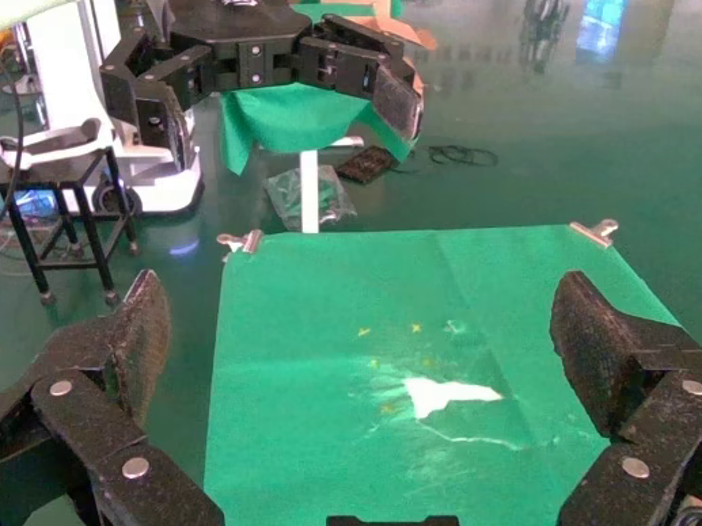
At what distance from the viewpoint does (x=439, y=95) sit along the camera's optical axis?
10.104ft

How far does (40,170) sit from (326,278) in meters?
0.93

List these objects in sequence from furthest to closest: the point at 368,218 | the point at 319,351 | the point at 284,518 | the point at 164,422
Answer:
the point at 368,218 > the point at 164,422 > the point at 319,351 > the point at 284,518

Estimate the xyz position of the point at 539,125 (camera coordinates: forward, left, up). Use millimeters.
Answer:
(2815, -881, 648)

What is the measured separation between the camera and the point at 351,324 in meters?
0.73

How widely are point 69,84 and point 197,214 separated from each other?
26.77 inches

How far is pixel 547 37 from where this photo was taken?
393.6 cm

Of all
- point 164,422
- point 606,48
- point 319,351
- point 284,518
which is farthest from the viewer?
point 606,48

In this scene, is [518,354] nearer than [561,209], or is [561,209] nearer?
[518,354]

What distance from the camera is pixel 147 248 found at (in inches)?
74.12

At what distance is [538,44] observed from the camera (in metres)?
3.81

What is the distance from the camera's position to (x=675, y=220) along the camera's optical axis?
7.150 ft

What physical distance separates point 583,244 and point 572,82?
2.73 meters

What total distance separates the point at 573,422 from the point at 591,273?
28.0 cm

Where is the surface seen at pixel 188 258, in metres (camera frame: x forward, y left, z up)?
(1.858, 0.520, 0.015)

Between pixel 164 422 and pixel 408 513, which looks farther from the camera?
pixel 164 422

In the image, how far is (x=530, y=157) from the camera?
8.343 ft

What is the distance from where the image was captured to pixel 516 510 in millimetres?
541

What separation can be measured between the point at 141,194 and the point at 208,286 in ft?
1.48

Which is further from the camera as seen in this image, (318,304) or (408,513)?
(318,304)

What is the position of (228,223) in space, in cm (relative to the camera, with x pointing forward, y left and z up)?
(203.0, 42.6, 13.9)

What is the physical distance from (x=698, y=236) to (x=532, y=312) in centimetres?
165.7

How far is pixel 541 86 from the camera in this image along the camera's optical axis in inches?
127.03
